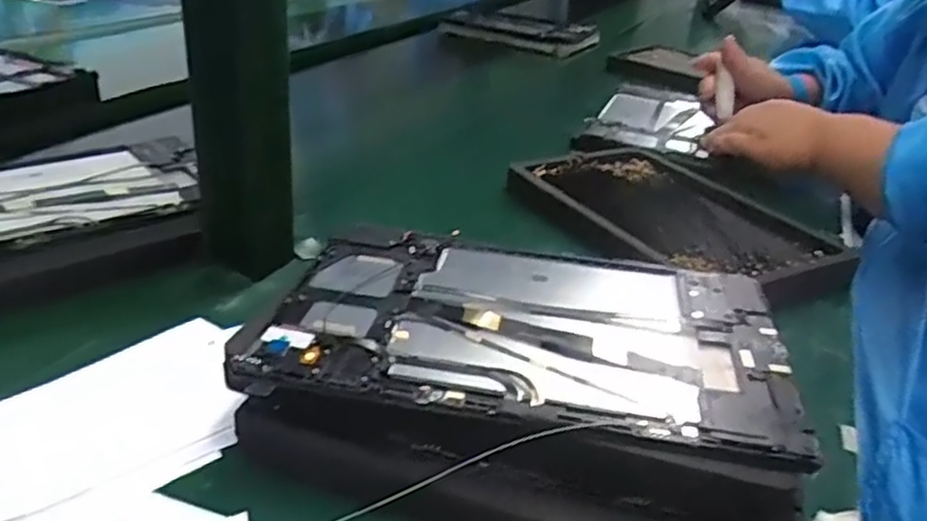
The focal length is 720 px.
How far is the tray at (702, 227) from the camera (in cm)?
56.8
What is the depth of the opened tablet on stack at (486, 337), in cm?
35.5
